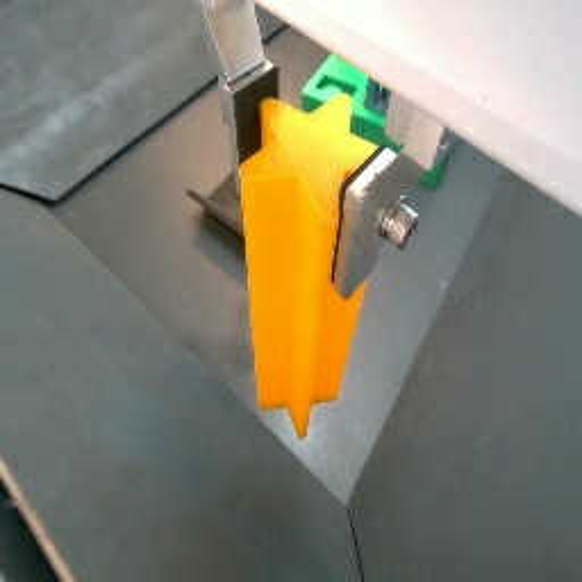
### What depth does the camera see point 44,110 at? A rough figure will do. Tell me briefly.
Point 44,110 is at a depth of 52 centimeters.

### How far do you reckon point 348,146 is from point 69,326? A rough figure will do. Tell me briefly.
Point 348,146 and point 69,326 are 30 centimeters apart.

### What's the distance to point 348,146 from the camera position? A rough figure will do. Tell me briefly.
From the viewpoint of this photo, point 348,146 is 13 centimeters away.

